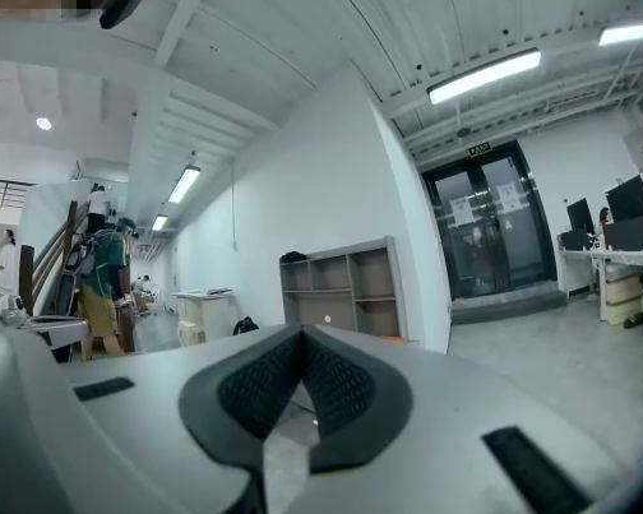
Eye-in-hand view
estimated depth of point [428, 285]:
1.2 m
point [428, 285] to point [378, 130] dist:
1.1 m
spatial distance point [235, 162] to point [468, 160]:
3.9 m
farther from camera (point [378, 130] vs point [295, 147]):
point [295, 147]
